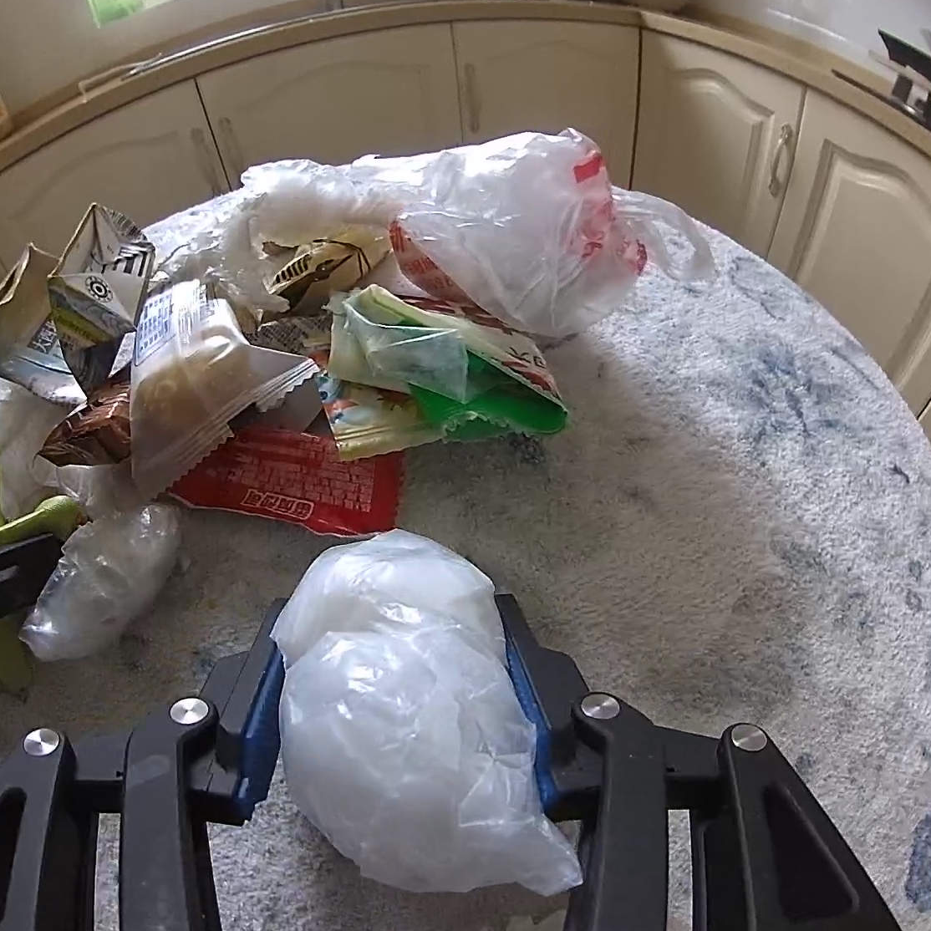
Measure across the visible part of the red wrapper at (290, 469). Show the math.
Actual size ~ 2.4 cm
Endpoints: (280, 520), (298, 433)
Size in pixels = sqrt((298 - 280)**2 + (520 - 433)**2) = 89 px
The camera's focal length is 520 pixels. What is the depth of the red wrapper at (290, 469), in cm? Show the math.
Distance from the camera = focal length * actual size / size in pixels = 520 * 2.4 / 89 = 14.0 cm
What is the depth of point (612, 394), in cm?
15.2
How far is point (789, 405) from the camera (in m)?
0.139
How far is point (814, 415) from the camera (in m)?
0.134
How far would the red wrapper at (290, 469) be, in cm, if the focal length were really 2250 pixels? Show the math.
Distance from the camera = focal length * actual size / size in pixels = 2250 * 2.4 / 89 = 60.7 cm
